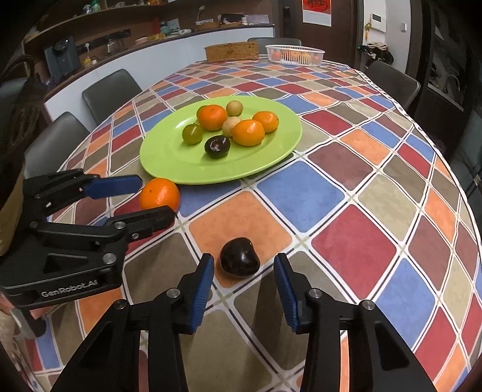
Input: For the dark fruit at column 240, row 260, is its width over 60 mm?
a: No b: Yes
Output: a
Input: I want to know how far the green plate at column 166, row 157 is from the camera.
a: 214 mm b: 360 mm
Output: a
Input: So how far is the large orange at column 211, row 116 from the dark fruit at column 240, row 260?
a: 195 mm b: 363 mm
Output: a
